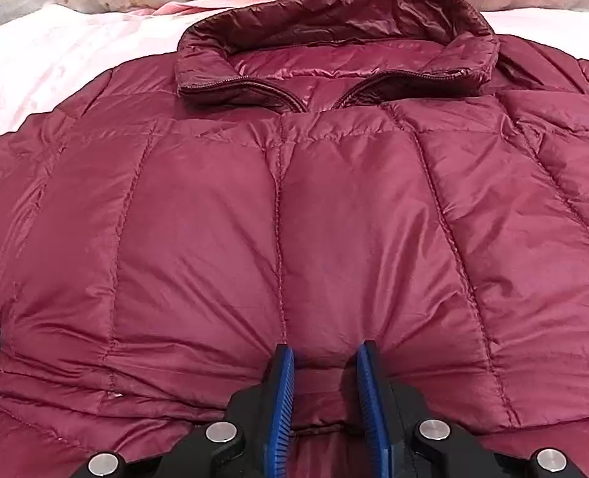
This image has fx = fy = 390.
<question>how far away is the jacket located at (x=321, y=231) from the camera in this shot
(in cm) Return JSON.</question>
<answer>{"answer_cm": 14.4}</answer>
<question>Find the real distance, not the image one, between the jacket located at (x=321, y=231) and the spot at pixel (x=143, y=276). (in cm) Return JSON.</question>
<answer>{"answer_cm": 6.7}</answer>
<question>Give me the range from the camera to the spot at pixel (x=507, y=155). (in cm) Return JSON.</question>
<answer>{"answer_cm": 15.0}</answer>
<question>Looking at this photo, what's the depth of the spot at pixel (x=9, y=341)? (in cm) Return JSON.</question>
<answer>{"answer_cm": 12.3}</answer>
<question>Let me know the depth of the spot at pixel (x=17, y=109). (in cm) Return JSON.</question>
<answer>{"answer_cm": 34.0}</answer>
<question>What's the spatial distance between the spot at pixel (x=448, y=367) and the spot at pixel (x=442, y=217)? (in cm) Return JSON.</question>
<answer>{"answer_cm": 5.9}</answer>
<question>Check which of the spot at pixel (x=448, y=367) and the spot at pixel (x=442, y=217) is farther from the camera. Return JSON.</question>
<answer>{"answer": "spot at pixel (x=442, y=217)"}</answer>
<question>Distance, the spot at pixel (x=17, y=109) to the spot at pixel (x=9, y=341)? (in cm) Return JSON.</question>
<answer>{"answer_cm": 34.9}</answer>
